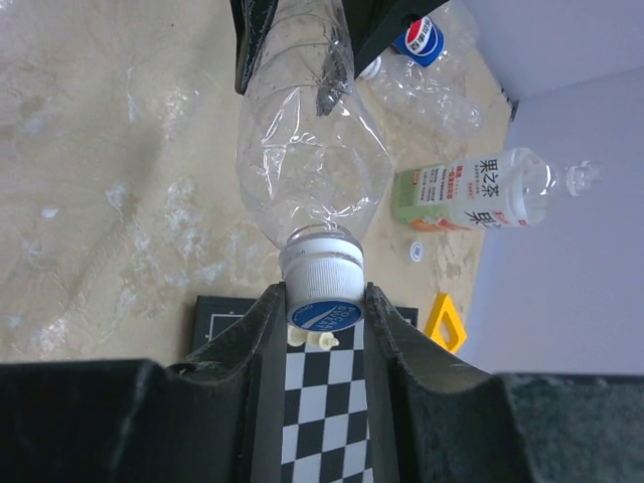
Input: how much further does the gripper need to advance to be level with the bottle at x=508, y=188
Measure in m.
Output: 0.236
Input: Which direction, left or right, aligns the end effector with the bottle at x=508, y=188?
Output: right
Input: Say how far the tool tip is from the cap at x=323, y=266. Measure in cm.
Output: 1.9
